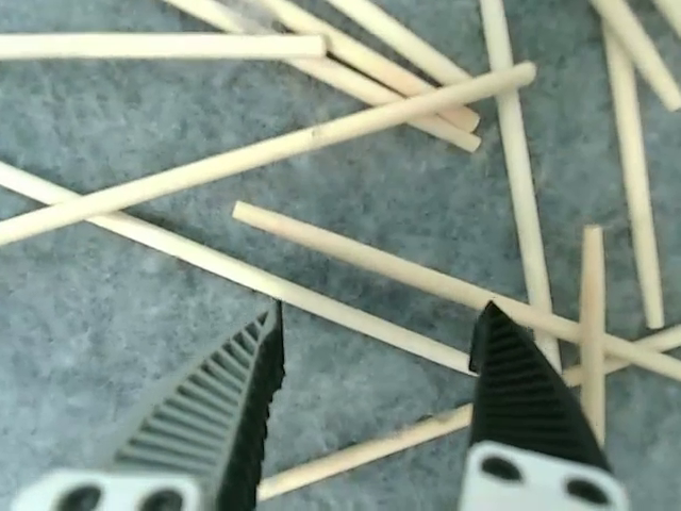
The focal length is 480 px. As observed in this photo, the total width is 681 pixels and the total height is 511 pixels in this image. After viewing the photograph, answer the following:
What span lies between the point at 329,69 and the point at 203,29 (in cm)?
4.0

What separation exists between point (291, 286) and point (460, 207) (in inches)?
2.32

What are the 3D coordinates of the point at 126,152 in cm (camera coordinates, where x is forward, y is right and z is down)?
(14.7, -6.5, -3.2)

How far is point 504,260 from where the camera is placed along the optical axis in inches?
6.08

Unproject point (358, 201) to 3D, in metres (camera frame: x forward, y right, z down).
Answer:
(0.151, 0.006, -0.018)

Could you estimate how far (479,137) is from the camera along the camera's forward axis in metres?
0.148

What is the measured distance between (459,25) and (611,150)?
2.39 inches

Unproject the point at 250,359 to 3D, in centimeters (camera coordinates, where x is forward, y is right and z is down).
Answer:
(10.8, -2.0, 2.3)

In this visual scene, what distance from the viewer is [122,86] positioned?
0.472 feet

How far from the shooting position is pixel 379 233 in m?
0.152

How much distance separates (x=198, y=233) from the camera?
151 mm

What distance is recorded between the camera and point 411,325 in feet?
0.512

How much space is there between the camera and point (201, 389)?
0.322 ft

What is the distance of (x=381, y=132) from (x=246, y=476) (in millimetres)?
103

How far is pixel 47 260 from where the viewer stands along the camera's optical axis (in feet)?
0.492

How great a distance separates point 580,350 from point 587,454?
80mm

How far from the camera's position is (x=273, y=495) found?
16.1 centimetres

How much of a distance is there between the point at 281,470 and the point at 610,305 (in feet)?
0.395
